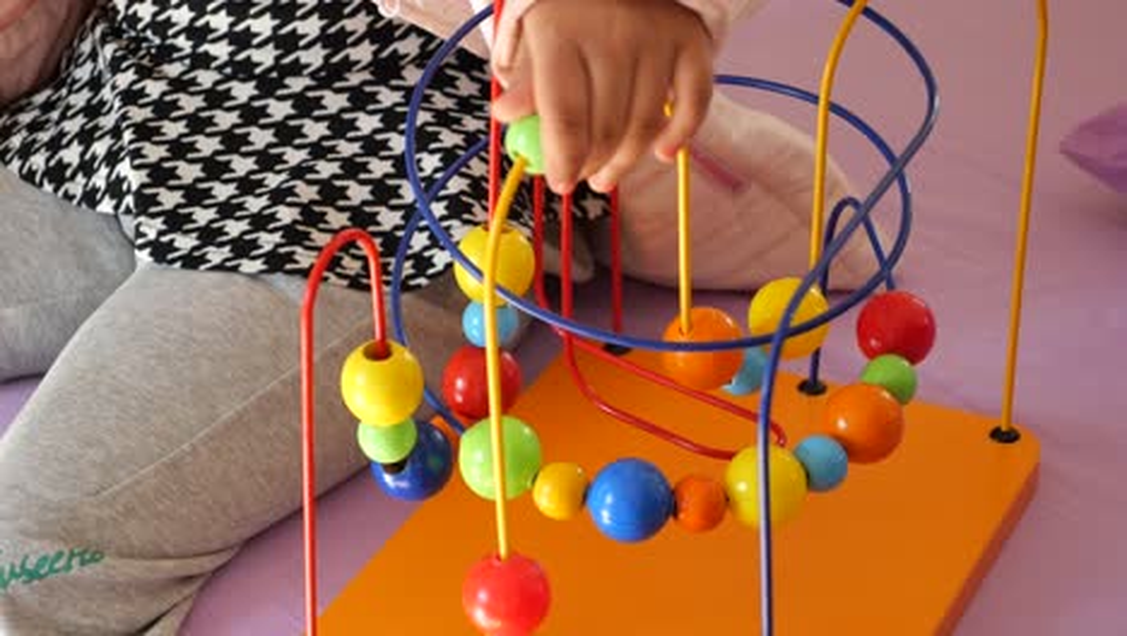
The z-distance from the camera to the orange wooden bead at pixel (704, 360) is 67.8 centimetres.
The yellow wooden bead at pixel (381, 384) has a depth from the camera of 62.0 centimetres.
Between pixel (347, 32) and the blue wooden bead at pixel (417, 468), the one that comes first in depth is the blue wooden bead at pixel (417, 468).
